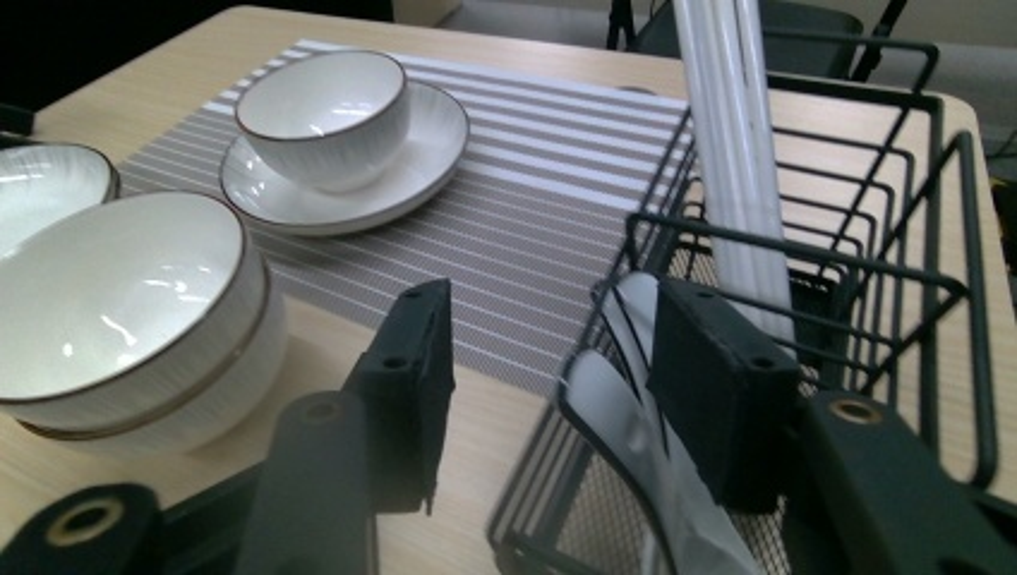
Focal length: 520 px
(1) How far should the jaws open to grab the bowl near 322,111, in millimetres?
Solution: I'd estimate 112 millimetres.
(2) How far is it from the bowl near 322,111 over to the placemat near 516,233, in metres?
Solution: Close to 0.176 metres.
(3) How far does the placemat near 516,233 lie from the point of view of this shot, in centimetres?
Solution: Depth: 34.7 centimetres.
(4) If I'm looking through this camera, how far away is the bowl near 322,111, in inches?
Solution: Somewhere near 15.1 inches.
